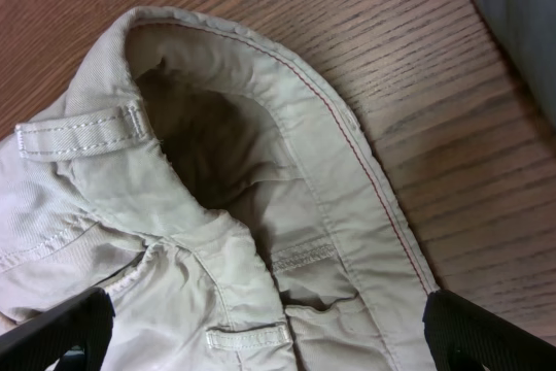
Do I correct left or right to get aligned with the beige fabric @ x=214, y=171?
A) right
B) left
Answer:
B)
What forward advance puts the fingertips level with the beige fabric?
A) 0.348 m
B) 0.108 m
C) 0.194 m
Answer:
B)
